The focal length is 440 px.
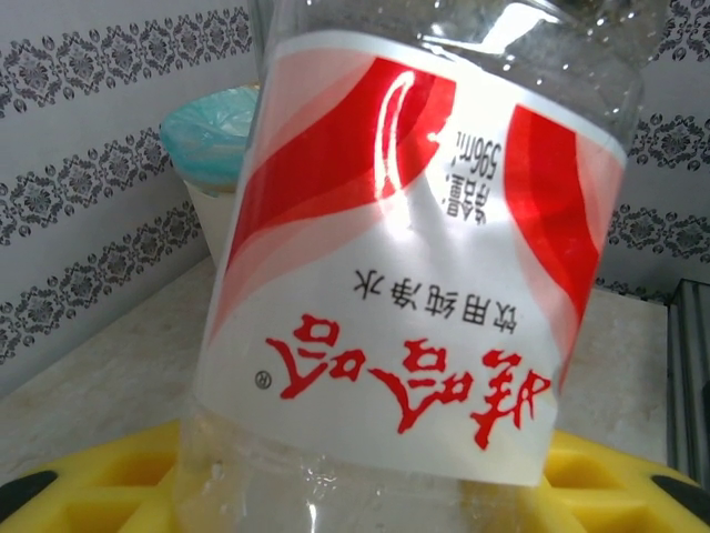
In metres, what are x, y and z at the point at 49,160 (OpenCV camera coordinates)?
(-0.370, -0.136, 0.536)

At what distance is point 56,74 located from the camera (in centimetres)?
52.0

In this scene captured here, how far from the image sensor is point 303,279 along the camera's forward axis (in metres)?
0.051

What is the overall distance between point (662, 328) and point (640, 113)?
0.288 metres

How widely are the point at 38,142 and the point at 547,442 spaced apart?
63.6 cm

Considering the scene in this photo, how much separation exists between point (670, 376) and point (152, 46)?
0.807 m

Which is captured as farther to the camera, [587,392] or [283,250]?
[587,392]

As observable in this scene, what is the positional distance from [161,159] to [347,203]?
0.707 meters

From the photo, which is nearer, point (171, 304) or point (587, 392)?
point (587, 392)

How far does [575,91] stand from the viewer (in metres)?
0.055

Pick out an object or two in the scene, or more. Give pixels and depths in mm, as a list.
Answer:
- bottle (411,289): 49 mm
- bin (212,146): 370 mm

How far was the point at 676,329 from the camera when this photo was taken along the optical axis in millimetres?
577

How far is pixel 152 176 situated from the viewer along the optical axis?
2.196 feet

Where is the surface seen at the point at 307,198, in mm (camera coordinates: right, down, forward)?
(-5, -8, 51)

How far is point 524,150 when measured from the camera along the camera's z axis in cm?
5.1

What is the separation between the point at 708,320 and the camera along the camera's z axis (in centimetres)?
58.6

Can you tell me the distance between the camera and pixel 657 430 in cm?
45.7

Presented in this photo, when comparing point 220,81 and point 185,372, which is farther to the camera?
point 220,81
